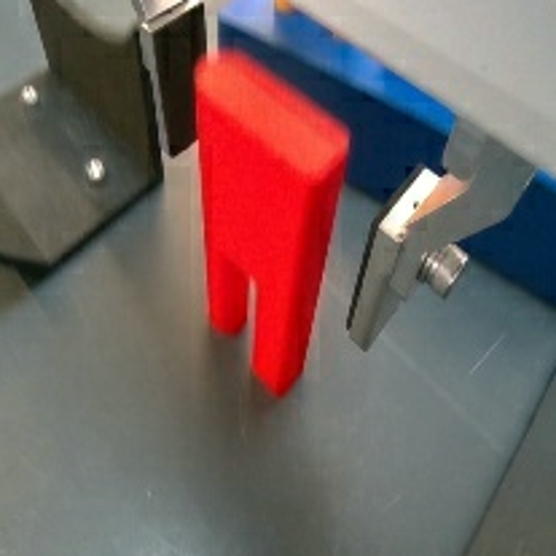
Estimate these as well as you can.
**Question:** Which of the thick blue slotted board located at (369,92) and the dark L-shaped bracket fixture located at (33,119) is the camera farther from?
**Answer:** The dark L-shaped bracket fixture.

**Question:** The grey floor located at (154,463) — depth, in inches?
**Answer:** 6.8 in.

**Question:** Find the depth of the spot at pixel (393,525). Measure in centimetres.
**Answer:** 17.1 cm.

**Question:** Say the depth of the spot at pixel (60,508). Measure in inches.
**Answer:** 6.3 in.

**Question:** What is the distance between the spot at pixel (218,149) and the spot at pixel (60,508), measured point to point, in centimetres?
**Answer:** 12.6 cm.

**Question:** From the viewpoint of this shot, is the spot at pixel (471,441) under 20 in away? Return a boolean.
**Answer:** True

